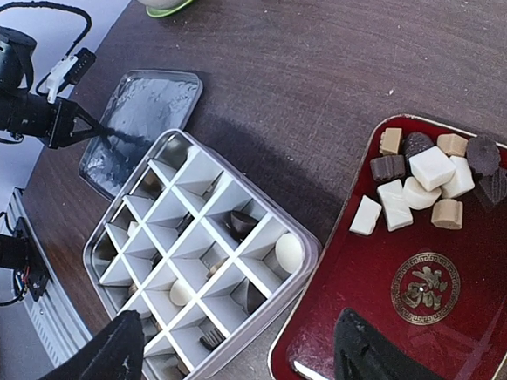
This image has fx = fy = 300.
If the gripper is at the image centre, which way, left or right, must it move in the image to reach the chocolate at [387, 168]?
right

Is the chocolate at [387, 168] less or more of a hazard to an arm working on the right side of the view than to one on the left?
more

